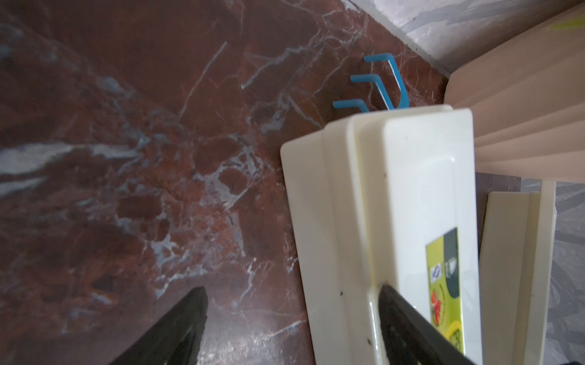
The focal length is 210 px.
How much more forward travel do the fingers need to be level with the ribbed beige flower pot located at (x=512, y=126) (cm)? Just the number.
17.0
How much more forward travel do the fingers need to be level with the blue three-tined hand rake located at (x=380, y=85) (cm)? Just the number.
14.5
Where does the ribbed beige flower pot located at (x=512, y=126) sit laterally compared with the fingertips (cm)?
right 25.0
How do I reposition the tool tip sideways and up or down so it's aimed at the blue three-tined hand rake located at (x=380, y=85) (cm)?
right 8.3 / up 7.7
